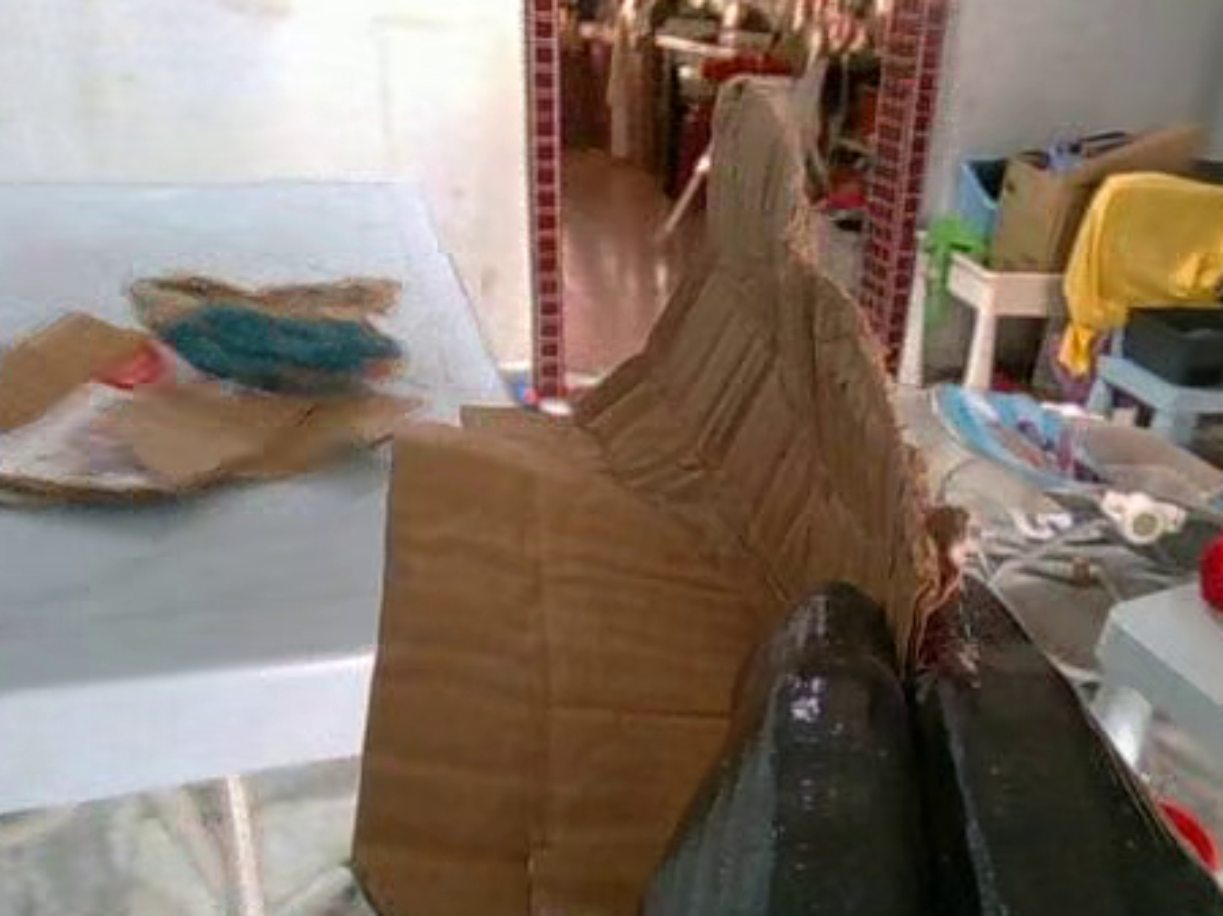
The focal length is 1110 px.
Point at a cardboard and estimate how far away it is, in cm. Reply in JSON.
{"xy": [588, 572], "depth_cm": 14.2}
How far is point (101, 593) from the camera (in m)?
0.361
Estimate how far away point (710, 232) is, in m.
0.156
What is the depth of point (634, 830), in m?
0.117
